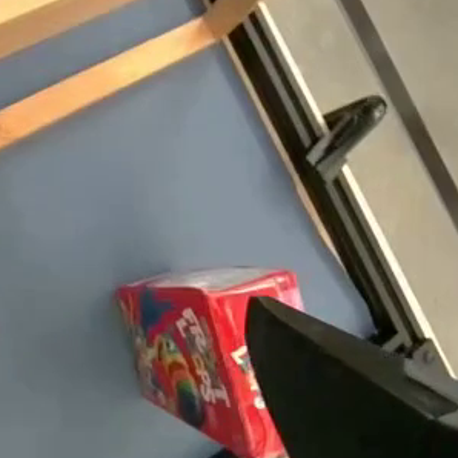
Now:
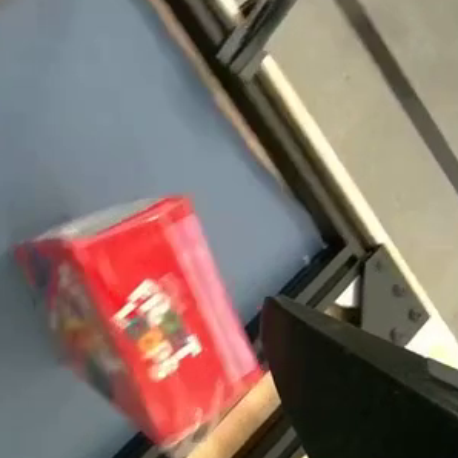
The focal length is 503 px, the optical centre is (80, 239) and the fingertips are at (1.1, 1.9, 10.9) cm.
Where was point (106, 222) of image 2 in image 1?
[231, 281]
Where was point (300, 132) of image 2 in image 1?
[368, 230]
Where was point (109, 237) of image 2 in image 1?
[235, 293]
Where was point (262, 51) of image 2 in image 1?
[343, 158]
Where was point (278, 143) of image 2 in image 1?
[347, 236]
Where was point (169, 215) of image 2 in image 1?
[280, 284]
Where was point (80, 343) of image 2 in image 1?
[176, 376]
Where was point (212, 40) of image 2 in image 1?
[303, 144]
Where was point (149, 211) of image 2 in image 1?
[266, 278]
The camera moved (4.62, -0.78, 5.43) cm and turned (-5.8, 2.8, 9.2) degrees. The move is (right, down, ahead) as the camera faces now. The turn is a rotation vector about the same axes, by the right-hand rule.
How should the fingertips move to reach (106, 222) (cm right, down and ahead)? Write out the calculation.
Same point in image 1: (231, 281)
Lens distortion: small
With the camera's turn undone = (231, 281) rotated by (5.8, -2.8, -9.2) degrees = (205, 208)
Shift in x = 205 - 106 = 99 px
Pixels from centre = 205 - 80 = 125 px
Depth = (focal length * move right - pixels from centre * move ahead) / shift = (503 * 4.62 - 125 * 5.43) / 99 = (2323.86 - 678.75) / 99 = 1645.11 / 99 = 16.6 cm
Right of the camera = (x - centre x) * depth / focal length = (106 - 80) * 16.6 / 503 = 0.9 cm
Down from the camera = (y - centre y) * depth / focal length = (222 - 239) * 16.6 / 503 = -0.6 cm
From the fingertips = (right, down, depth) - fingertips = (0.9, -0.6, 16.6) - (1.1, 1.9, 10.9) = (-0.2, -2.5, 5.7) cm
Between the fingers? no
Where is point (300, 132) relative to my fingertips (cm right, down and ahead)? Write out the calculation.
Same point in image 1: (368, 230)
Lens distortion: small, but there's too little parallax to triangulate reliably
Estimated depth ≈ 30.8 cm
Right of the camera = (x - centre x) * depth / focal length = (300 - 80) * 30.8 / 503 = 13.5 cm
Down from the camera = (y - centre y) * depth / focal length = (132 - 239) * 30.8 / 503 = -6.6 cm
From the fingertips = (right, down, depth) - fingertips = (13.5, -6.6, 30.8) - (1.1, 1.9, 10.9) = (12.4, -8.5, 19.9) cm
Between the fingers? no
